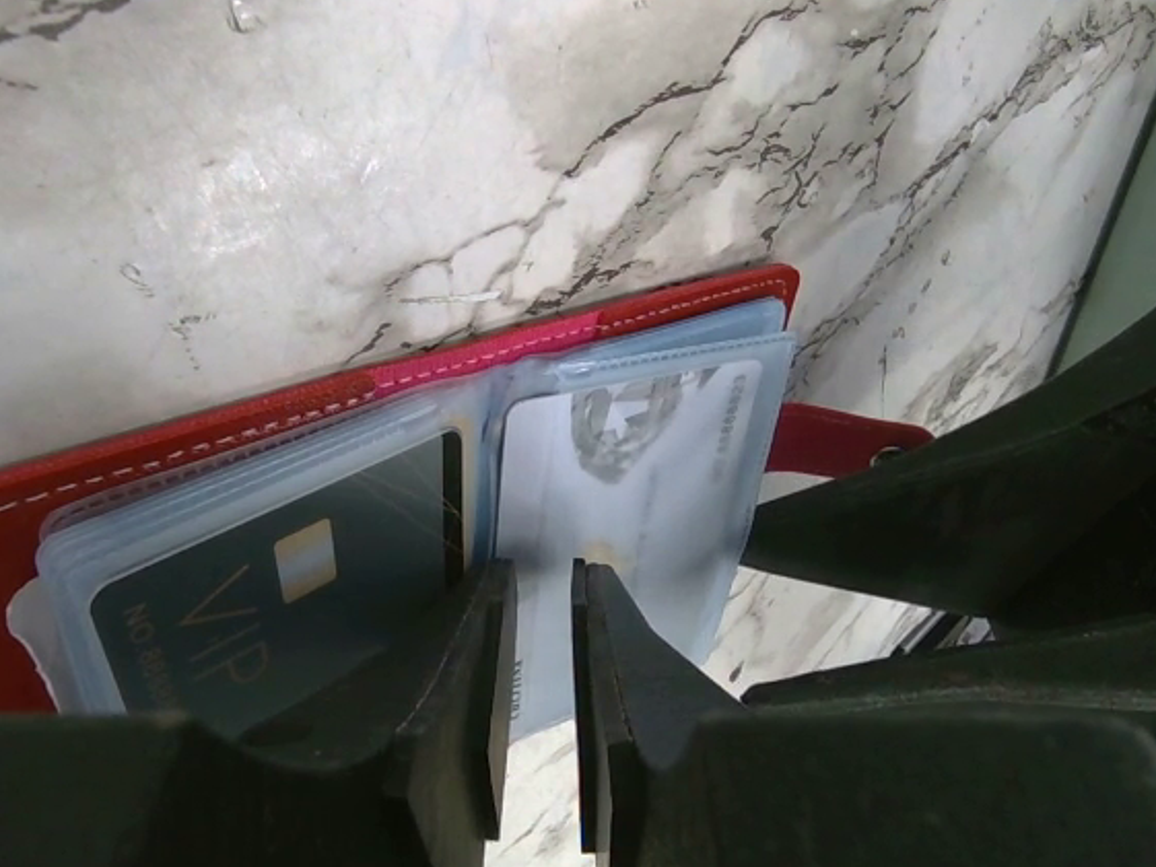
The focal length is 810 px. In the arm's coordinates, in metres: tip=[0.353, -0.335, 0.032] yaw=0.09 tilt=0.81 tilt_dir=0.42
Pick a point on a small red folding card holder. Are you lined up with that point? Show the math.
Small red folding card holder: pixel (326, 406)
Going straight down, the gripper lands at: (528, 569)
Gap right in the image ~ -0.030 m
Gap up in the image ~ 0.047 m
Image right, in the arm's axes = (cos(yaw), sin(yaw)) = (cos(0.09), sin(0.09)) = (0.996, 0.090)
Image up, in the arm's axes = (-sin(yaw), cos(yaw)) = (-0.090, 0.996)
Move = gap right * image right + gap up * image up = -0.030 * (0.996, 0.090) + 0.047 * (-0.090, 0.996) = (-0.034, 0.044) m
New position = tip + move = (0.353, -0.335) + (-0.034, 0.044) = (0.319, -0.291) m
Length of the move = sqrt((-0.034)**2 + 0.044**2) = 0.056 m
Lined up (within 0.02 m)? 0.056 >= 0.02, so no
